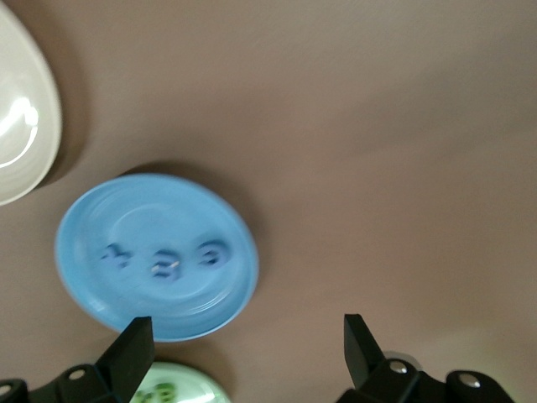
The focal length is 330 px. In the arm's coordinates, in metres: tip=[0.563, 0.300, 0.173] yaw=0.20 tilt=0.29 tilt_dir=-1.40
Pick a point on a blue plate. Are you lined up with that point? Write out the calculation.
Blue plate: pixel (152, 245)
Where the gripper would land: (258, 192)
Error right in the picture ≈ -0.113 m
Error up in the picture ≈ -0.056 m
Picture right, in the arm's axes = (cos(yaw), sin(yaw)) = (cos(0.20), sin(0.20)) = (0.980, 0.199)
Picture up, in the arm's axes = (-sin(yaw), cos(yaw)) = (-0.199, 0.980)
Move = error right × picture right + error up × picture up = -0.113 × (0.980, 0.199) + (-0.056) × (-0.199, 0.980) = (-0.100, -0.077) m
New position = tip + move = (0.563, 0.300) + (-0.100, -0.077) = (0.463, 0.223) m
Distance to move = √((-0.100)² + (-0.077)²) = 0.126 m
Lined up (within 0.02 m)? 0.126 ≥ 0.02, so no
